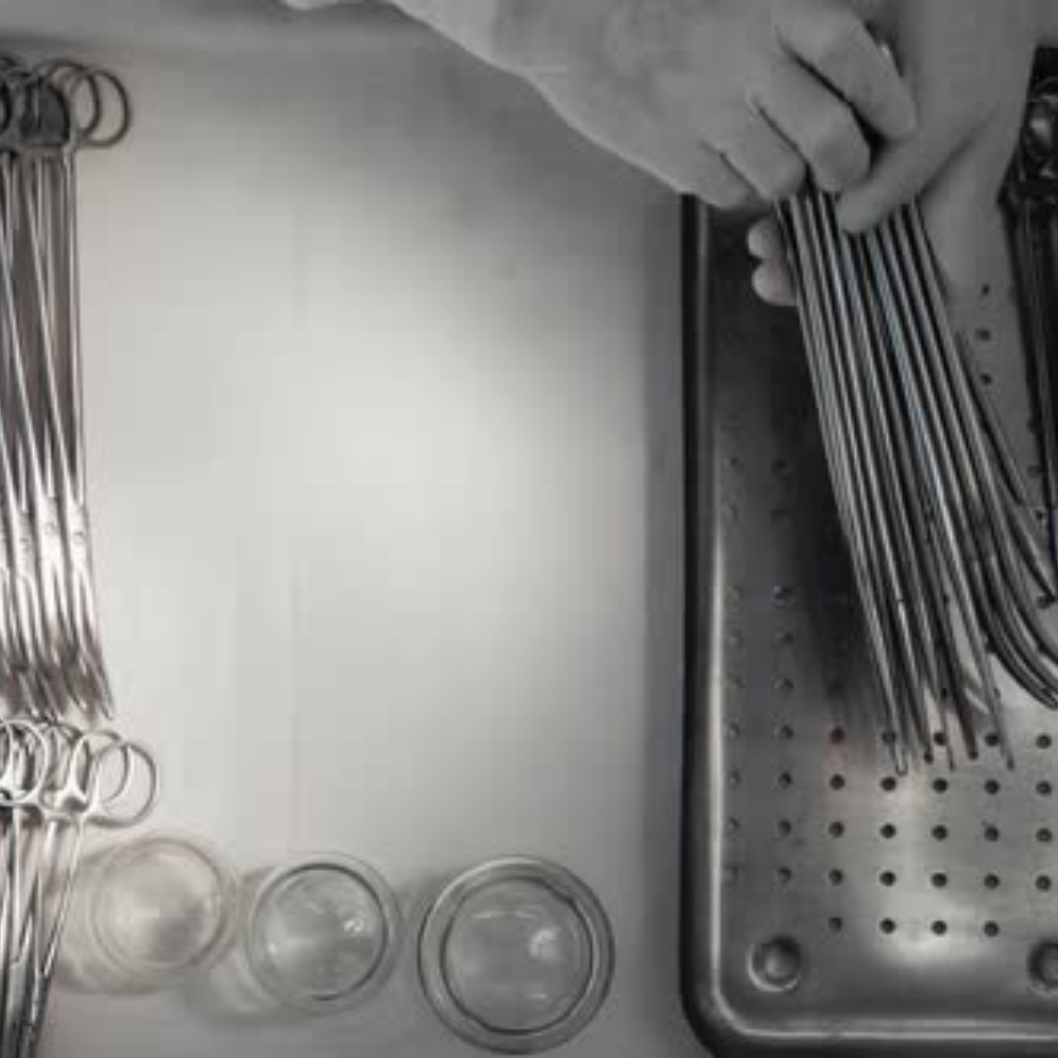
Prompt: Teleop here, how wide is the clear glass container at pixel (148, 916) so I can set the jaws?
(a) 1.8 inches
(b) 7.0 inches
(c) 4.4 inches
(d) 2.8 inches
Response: d

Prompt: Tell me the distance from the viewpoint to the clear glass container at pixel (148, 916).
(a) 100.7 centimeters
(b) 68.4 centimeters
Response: a

